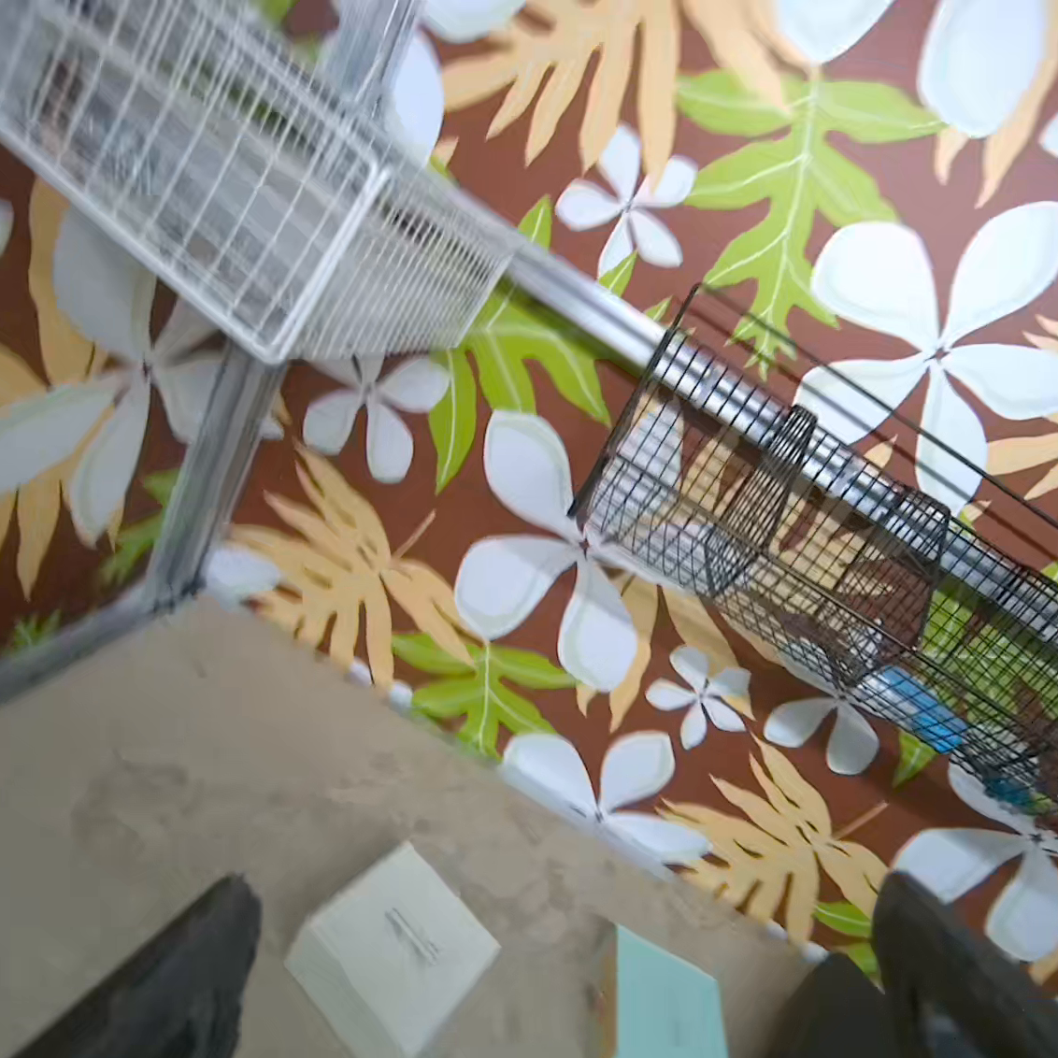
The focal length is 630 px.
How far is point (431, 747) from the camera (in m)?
0.565
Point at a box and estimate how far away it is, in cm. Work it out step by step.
Location: (388, 960)
Edges: (334, 897), (444, 1023)
Size in the image = sqrt((444 - 334)**2 + (1023 - 897)**2) = 167 px
True size ~ 9.1 cm
Depth = focal length * true size / size in the image = 630 * 9.1 / 167 = 34.3 cm
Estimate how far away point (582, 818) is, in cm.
59.3
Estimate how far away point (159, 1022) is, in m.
0.072
